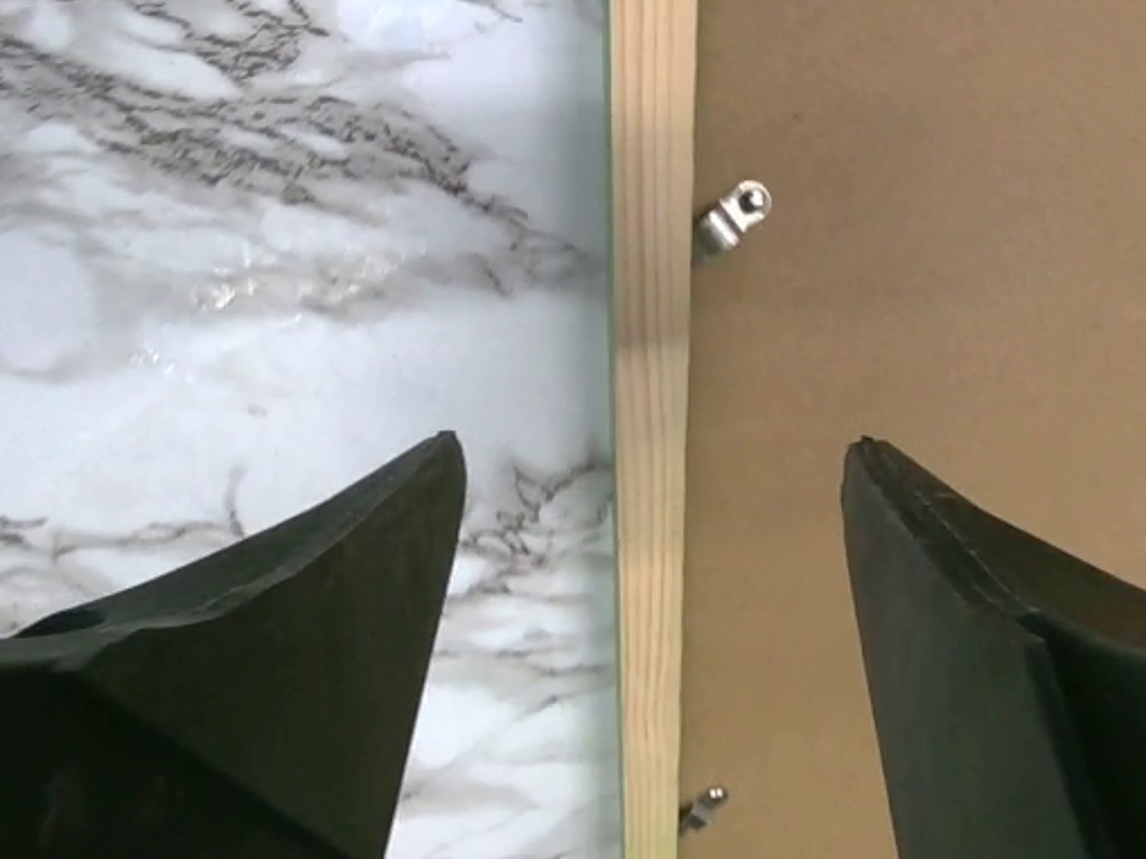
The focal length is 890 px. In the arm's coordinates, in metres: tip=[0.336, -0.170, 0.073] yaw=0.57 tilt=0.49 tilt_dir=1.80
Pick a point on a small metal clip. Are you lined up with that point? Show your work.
Small metal clip: at (723, 226)
Where the gripper would land: (635, 374)
Gap right in the picture: about 0.019 m
Gap up in the picture: about 0.029 m
Picture right, in the arm's axes = (cos(yaw), sin(yaw)) = (cos(0.57), sin(0.57)) = (0.842, 0.540)
Picture up, in the arm's axes = (-sin(yaw), cos(yaw)) = (-0.540, 0.842)
Move = gap right * picture right + gap up * picture up = 0.019 * (0.842, 0.540) + 0.029 * (-0.540, 0.842) = (0.000, 0.035) m
New position = tip + move = (0.336, -0.170) + (0.000, 0.035) = (0.336, -0.135) m
Distance to move = sqrt(0.000^2 + 0.035^2) = 0.035 m
Lined up (within 0.02 m)? 0.035 >= 0.02, so no
